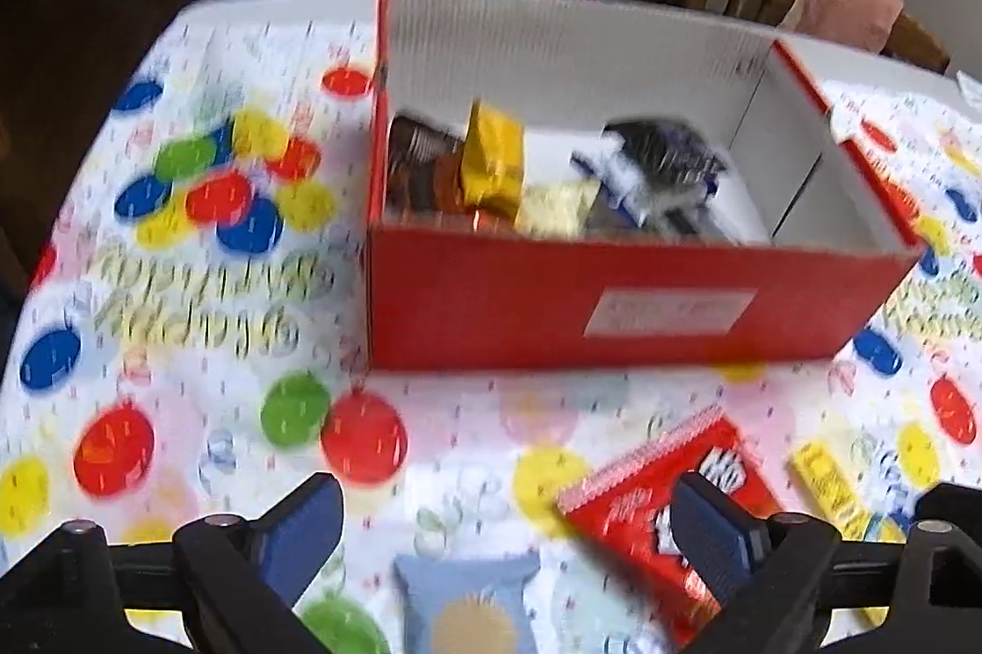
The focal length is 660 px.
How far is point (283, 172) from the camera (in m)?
0.41
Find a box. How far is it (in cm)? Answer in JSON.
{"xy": [453, 298], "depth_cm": 28.3}
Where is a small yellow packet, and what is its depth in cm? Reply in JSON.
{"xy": [493, 155], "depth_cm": 32.3}
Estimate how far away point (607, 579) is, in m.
0.29
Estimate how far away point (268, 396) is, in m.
0.31
